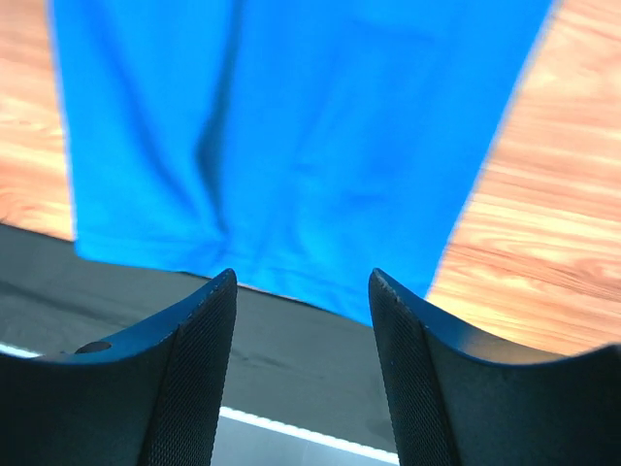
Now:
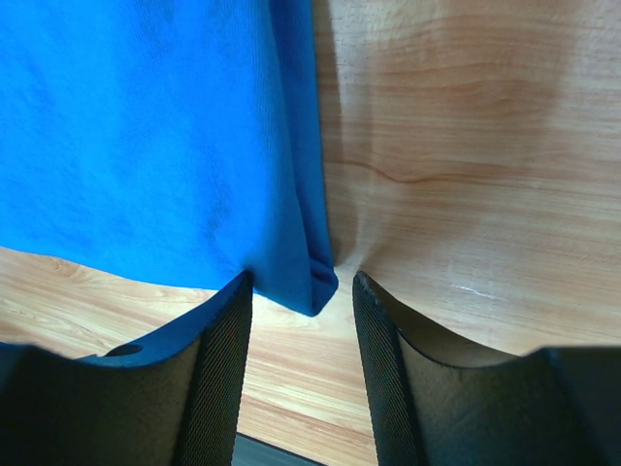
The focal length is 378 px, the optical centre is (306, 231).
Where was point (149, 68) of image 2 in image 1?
out of view
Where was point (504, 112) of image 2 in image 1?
out of view
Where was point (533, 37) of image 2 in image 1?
out of view
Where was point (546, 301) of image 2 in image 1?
out of view
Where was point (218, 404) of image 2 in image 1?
on the gripper
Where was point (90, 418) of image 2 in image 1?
on the gripper
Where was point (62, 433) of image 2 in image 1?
on the gripper
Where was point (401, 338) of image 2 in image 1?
on the gripper
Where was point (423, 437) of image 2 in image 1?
on the gripper
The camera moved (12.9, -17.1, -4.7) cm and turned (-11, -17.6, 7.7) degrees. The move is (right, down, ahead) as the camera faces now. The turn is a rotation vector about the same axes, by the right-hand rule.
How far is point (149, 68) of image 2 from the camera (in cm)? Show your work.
In image 1: out of view, so can't triangulate
Estimated depth ≈ 11.0 cm
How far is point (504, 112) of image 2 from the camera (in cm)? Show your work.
In image 1: out of view, so can't triangulate
Estimated depth ≈ 9.5 cm
